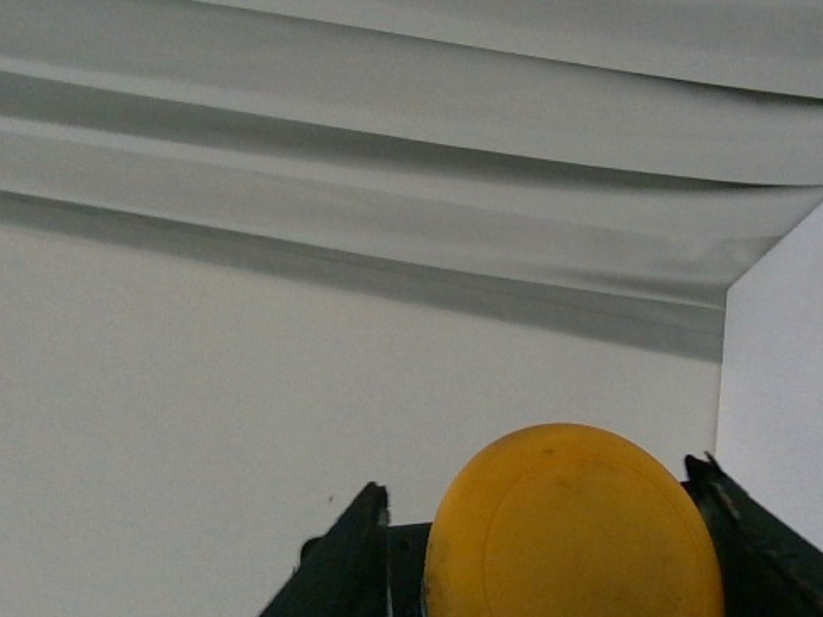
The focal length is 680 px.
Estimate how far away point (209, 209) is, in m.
0.73
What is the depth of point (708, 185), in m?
0.59
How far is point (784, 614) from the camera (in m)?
0.07
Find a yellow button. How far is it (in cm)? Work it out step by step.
Pixel: (574, 589)
Opposite edges: (425, 580), (720, 580)
Size in the image = 720 - 425 = 295 px
Real size ≈ 3.6 cm
Distance from the camera = focal length × real size / size in the image = 680 × 3.6 / 295 = 8.3 cm
